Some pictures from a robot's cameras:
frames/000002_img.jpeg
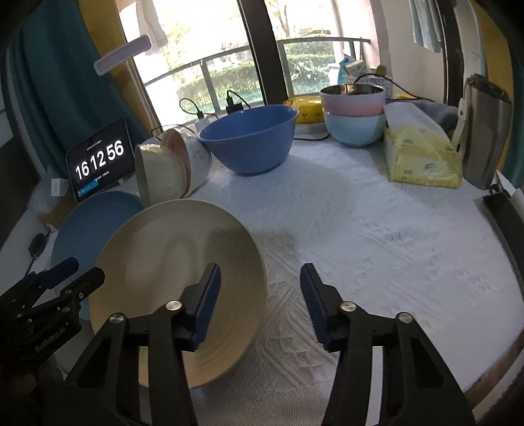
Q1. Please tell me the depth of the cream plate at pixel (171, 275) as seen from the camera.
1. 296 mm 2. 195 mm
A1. 2.

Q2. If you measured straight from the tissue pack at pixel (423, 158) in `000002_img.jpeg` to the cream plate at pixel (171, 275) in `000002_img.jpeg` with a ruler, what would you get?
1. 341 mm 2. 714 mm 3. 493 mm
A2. 1.

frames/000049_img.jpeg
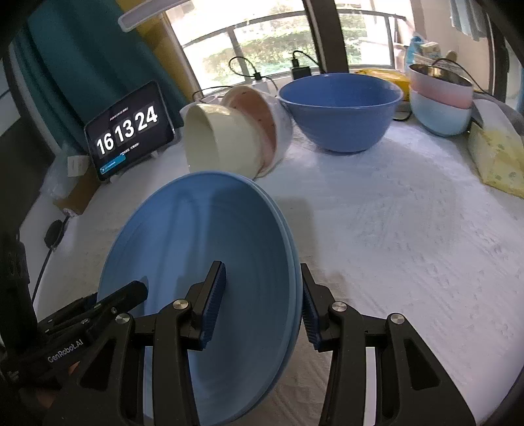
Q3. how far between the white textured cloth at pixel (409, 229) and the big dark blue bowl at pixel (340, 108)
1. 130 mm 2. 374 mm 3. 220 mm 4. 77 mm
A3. 1.

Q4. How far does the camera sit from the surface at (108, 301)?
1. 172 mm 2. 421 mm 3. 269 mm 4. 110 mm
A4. 4.

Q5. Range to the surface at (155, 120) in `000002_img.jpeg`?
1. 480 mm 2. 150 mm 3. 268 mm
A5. 1.

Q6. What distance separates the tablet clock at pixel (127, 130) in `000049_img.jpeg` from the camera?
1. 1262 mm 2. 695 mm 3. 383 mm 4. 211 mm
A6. 3.

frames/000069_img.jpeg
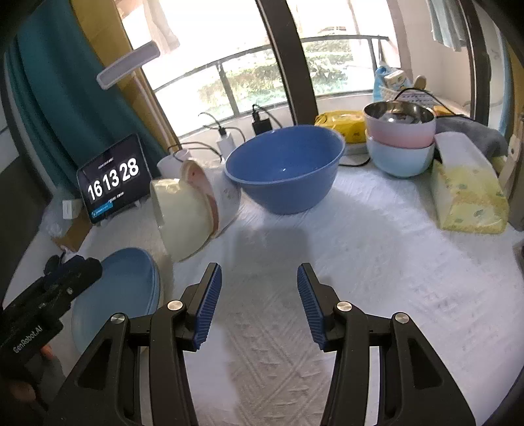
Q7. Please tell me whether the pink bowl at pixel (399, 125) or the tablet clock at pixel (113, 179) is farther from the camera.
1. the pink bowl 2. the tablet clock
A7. 2.

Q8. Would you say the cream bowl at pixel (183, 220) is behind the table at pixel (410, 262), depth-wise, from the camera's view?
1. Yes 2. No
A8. 1.

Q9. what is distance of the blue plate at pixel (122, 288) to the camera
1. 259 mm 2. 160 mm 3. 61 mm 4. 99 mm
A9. 1.

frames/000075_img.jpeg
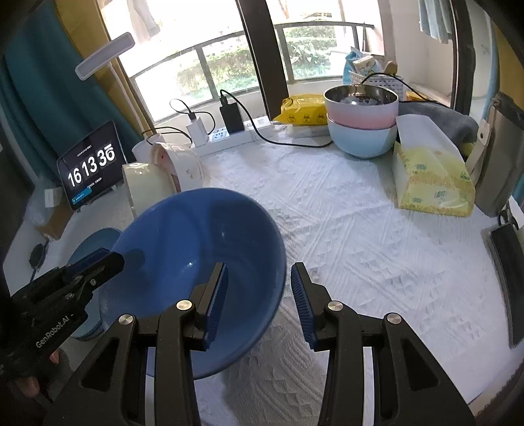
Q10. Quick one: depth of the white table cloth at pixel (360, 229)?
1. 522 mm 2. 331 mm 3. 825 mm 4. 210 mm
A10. 4.

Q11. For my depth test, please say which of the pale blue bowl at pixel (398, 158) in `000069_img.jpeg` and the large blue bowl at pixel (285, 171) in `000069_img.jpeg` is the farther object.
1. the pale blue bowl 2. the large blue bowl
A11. 2.

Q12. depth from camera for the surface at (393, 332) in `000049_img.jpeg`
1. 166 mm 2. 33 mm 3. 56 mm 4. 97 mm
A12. 3.

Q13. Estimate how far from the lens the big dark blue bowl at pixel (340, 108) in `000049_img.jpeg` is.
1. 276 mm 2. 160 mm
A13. 2.

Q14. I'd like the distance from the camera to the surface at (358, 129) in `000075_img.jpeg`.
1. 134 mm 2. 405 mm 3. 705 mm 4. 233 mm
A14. 4.

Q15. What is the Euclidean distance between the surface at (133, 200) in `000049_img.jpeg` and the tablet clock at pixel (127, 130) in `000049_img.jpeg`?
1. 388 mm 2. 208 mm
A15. 2.

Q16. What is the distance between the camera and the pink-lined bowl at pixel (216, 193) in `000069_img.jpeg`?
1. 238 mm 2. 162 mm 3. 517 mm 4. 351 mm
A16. 1.

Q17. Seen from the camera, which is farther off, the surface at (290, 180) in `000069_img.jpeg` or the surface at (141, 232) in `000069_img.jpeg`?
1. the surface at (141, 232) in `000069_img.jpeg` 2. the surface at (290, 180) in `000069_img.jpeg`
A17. 1.

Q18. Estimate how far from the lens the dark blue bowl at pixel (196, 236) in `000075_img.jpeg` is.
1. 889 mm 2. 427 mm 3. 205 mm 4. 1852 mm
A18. 3.

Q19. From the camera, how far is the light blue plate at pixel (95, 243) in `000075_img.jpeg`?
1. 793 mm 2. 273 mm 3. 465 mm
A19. 2.

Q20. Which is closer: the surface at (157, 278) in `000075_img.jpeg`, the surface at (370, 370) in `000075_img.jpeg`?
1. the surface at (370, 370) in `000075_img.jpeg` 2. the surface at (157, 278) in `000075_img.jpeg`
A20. 1.

